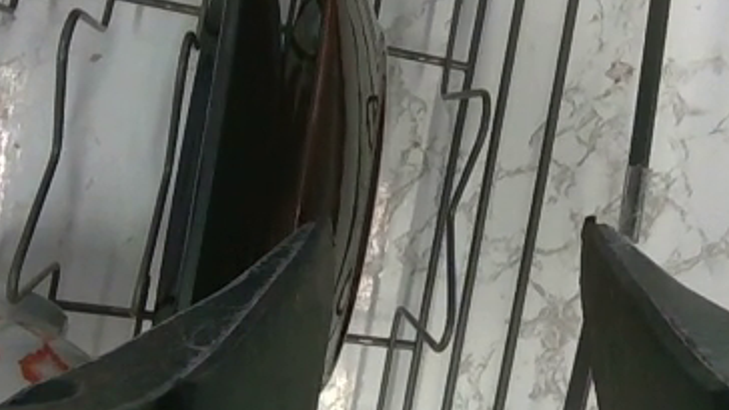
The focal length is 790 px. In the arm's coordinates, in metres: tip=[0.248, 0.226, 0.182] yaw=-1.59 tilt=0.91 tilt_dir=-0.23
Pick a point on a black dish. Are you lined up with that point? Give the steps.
Black dish: pixel (249, 133)
Where the gripper would land, going straight down: (350, 193)
Offset right in the image ≈ -0.038 m
Offset up in the image ≈ 0.021 m
Image right, in the arm's axes = (cos(yaw), sin(yaw)) = (cos(-1.59), sin(-1.59)) = (-0.019, -1.000)
Image up, in the arm's axes = (-sin(yaw), cos(yaw)) = (1.000, -0.019)
Move = offset right × image right + offset up × image up = -0.038 × (-0.019, -1.000) + 0.021 × (1.000, -0.019) = (0.022, 0.038) m
Goal = tip + move = (0.248, 0.226) + (0.022, 0.038) = (0.270, 0.264) m
Length of the move = √(0.022² + 0.038²) = 0.044 m
Lined up (within 0.02 m)? 0.044 ≥ 0.02, so no
